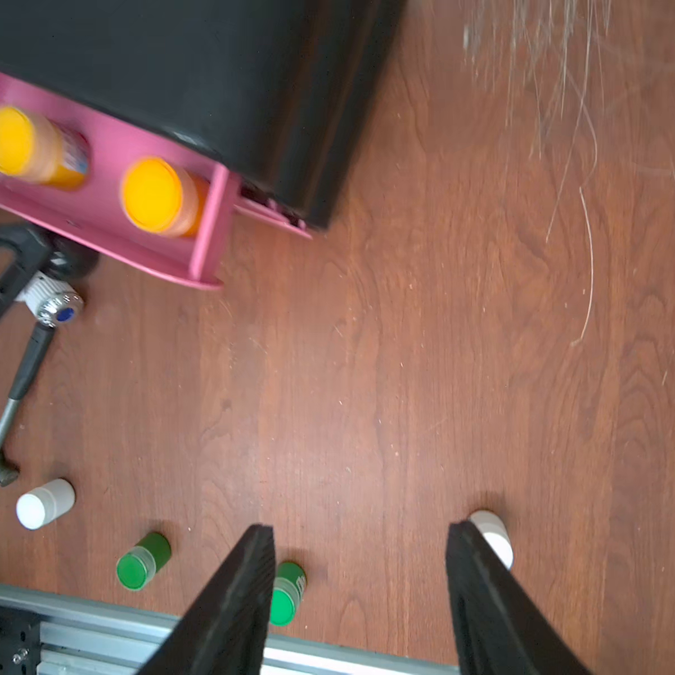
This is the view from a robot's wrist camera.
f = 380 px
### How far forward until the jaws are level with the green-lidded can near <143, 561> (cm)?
16.0 cm

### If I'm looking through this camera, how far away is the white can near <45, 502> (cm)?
36.6 cm

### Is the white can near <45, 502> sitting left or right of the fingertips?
left

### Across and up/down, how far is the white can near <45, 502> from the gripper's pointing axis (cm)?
left 31.3 cm, then down 21.3 cm

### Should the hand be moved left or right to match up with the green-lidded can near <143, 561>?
left

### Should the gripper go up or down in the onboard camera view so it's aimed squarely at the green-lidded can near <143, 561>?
down

